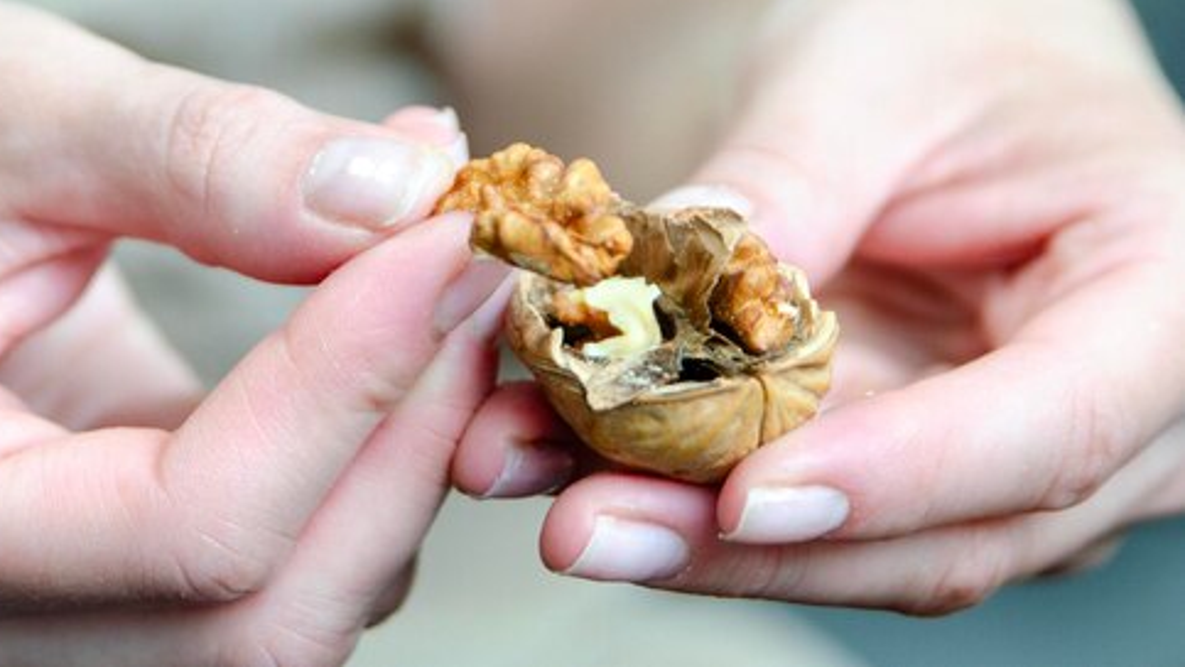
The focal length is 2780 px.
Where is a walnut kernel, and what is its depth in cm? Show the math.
Position in the image: (543, 214)
Endpoints: (457, 177), (629, 251)
Apparent span = sqrt((629 - 457)^2 + (251 - 177)^2) = 187 px
Physical span: about 2.0 cm
Depth = focal length * physical span / apparent span = 2780 * 2.0 / 187 = 29.7 cm
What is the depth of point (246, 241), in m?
0.301
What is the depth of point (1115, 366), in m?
0.309
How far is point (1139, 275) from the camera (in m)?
0.319
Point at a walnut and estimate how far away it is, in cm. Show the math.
Position in the image: (700, 322)
Endpoints: (460, 199), (808, 415)
Apparent span = sqrt((808 - 460)^2 + (415 - 199)^2) = 410 px
Physical span: about 4.4 cm
Depth = focal length * physical span / apparent span = 2780 * 4.4 / 410 = 29.8 cm
